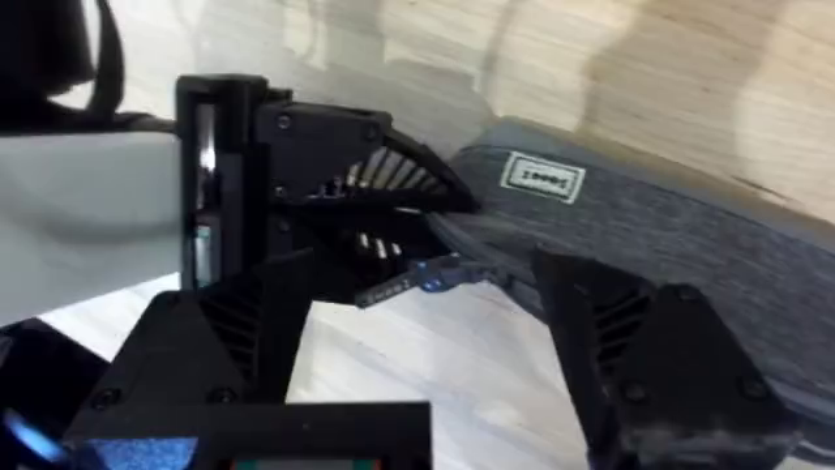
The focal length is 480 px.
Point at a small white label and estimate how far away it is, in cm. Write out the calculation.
Location: (535, 175)
Edge pixels: (505, 168), (580, 187)
Span in pixels = √((580 − 505)² + (187 − 168)²) = 77 px
True span ≈ 3.7 cm
Distance from the camera = focal length × true span / span in pixels = 480 × 3.7 / 77 = 23.1 cm
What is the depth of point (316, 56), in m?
0.31
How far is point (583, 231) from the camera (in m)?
0.21
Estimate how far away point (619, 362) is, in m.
0.12
